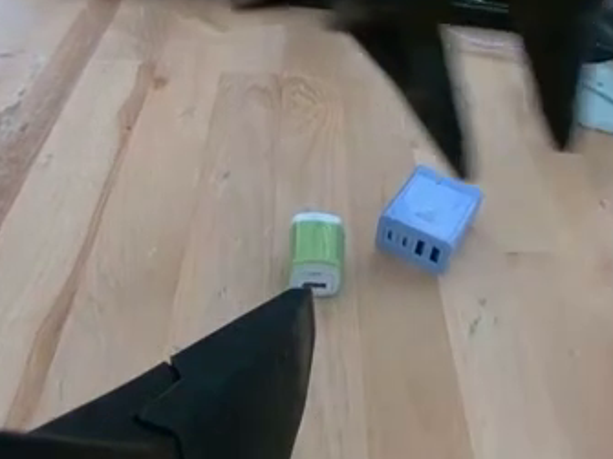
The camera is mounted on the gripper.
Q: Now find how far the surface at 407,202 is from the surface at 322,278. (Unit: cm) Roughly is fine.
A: About 7 centimetres
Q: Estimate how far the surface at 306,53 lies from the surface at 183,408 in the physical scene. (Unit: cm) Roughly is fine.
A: About 45 centimetres
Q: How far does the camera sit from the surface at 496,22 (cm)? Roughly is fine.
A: About 54 centimetres
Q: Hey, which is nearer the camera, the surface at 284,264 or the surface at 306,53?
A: The surface at 284,264
